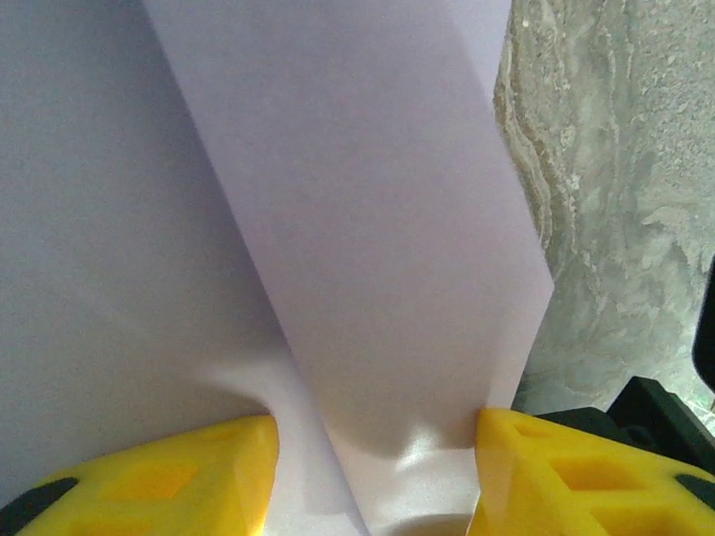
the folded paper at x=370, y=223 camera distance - 81 mm
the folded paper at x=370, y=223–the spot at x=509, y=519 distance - 56 mm
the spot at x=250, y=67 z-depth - 63 mm
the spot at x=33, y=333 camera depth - 60 mm
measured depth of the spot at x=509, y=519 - 73 mm
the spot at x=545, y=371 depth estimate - 159 mm
